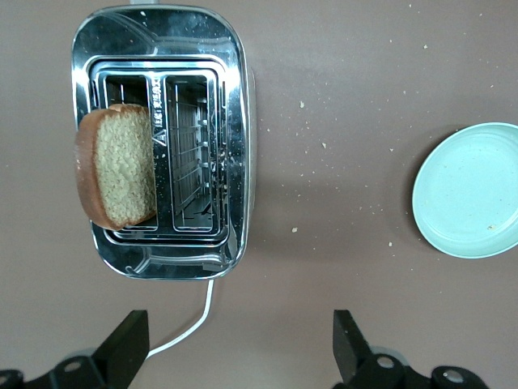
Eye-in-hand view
**Is the gripper located left or right of the pale mint-green plate at pixel (464,198) in the camera view?**
Left.

**In the camera view, which way is the toaster from the pale mint-green plate at pixel (464,198): left or right?**
Left.

**Which way does the toaster need to move relative to the camera to reach the pale mint-green plate at pixel (464,198), farther or closer?**
Farther.

**Relative to where the pale mint-green plate at pixel (464,198) is, is the slice closer to the lens or farther from it?**
Closer.

